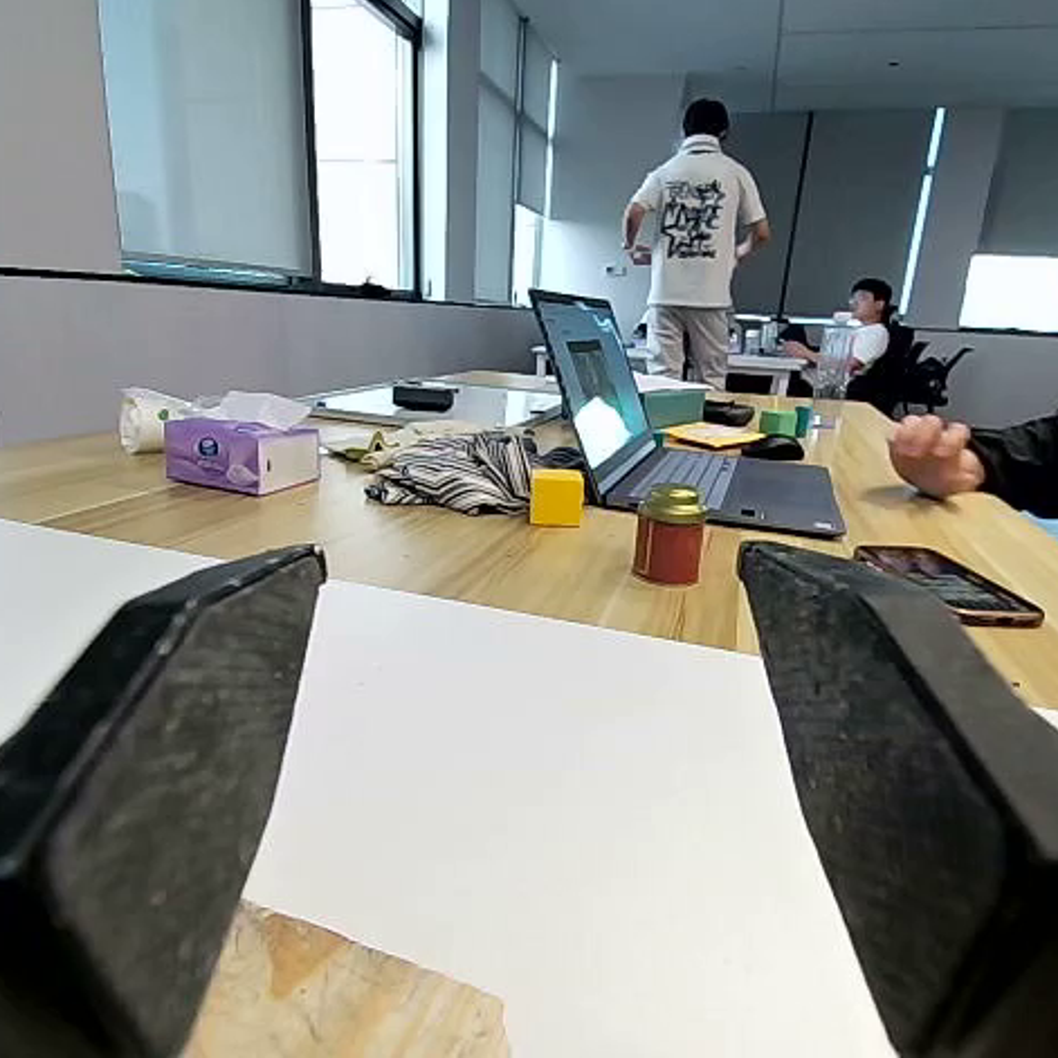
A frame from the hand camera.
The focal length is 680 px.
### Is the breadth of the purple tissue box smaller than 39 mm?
No

